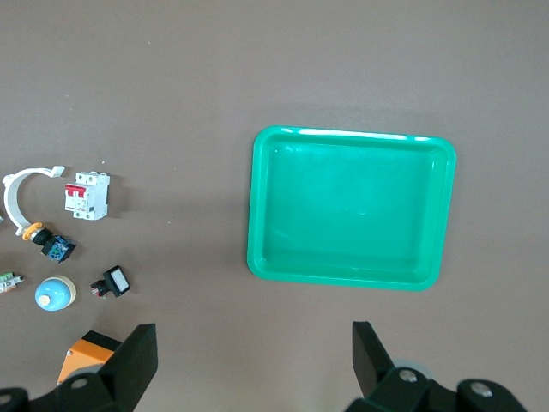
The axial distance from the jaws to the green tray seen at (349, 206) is 42 centimetres.
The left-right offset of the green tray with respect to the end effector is 14 centimetres right.
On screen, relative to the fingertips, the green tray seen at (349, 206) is higher.
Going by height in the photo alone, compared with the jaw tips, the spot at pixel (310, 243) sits higher.
